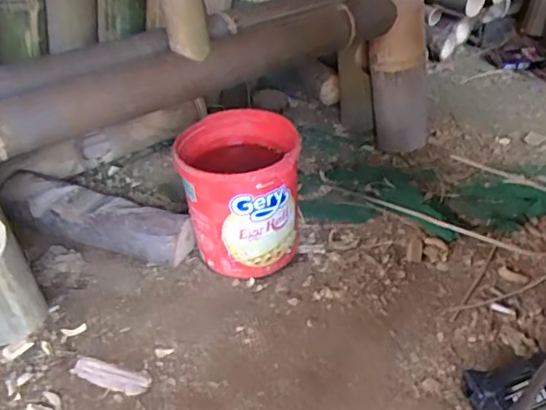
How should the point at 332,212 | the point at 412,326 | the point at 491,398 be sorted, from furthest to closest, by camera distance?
the point at 332,212, the point at 412,326, the point at 491,398

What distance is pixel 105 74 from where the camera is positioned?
0.559 m

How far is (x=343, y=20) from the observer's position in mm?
687

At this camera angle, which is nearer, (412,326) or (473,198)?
(412,326)

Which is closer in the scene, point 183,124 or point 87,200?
point 87,200

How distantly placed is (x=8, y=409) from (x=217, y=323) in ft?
0.726

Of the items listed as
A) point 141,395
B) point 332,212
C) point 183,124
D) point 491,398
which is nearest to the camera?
point 491,398

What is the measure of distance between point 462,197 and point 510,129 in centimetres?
25.1

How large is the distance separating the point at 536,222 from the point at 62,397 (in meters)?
0.610

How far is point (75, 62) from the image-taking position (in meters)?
0.554

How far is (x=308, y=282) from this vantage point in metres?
0.616

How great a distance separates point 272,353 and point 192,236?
0.197 meters

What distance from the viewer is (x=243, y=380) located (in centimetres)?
50.9

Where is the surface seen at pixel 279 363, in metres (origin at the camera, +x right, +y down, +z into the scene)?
(0.007, 0.163, 0.523)

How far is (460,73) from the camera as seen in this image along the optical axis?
1109mm

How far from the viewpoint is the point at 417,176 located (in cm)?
76.7

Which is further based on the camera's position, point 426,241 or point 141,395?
point 426,241

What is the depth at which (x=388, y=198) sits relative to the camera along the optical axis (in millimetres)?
705

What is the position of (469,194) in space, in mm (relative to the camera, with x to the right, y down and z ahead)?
(279, -15, 726)

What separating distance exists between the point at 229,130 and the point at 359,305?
0.264 meters

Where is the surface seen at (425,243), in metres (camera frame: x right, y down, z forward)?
(0.196, 0.050, 0.655)

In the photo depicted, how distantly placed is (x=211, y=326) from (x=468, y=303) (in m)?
0.291

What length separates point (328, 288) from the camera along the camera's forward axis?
60.7 centimetres
